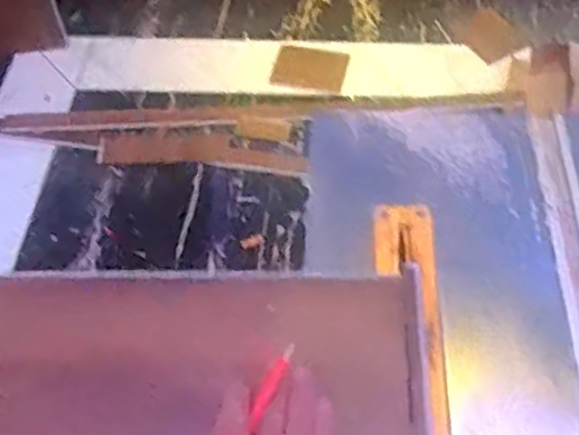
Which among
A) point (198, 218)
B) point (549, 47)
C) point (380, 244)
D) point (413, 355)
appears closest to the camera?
point (413, 355)

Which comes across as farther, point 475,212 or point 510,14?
point 510,14

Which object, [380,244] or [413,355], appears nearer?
[413,355]

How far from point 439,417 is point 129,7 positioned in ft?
2.865

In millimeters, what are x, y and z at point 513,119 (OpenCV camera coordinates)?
(210, -92, 611)

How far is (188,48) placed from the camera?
3.454 feet

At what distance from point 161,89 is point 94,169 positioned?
6.72 inches

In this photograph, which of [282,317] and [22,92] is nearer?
[282,317]

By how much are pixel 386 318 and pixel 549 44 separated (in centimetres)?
68.6

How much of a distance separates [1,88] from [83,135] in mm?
148

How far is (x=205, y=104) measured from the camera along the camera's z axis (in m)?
0.997

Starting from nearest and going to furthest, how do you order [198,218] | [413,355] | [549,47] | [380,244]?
[413,355] < [380,244] < [198,218] < [549,47]

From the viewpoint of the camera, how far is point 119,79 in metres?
1.040

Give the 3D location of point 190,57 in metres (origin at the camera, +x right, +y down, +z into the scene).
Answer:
(-0.153, -0.249, 1.044)

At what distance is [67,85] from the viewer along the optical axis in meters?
1.031

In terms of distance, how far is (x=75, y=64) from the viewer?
1043 millimetres

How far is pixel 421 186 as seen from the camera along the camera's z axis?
0.569 m

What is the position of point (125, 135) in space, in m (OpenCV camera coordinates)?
(-0.237, -0.120, 0.977)

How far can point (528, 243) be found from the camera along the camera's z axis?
54.0 cm

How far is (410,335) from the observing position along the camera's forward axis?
0.508 m

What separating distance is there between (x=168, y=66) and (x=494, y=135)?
23.51 inches

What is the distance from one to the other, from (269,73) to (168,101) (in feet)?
0.519

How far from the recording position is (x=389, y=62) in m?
1.000
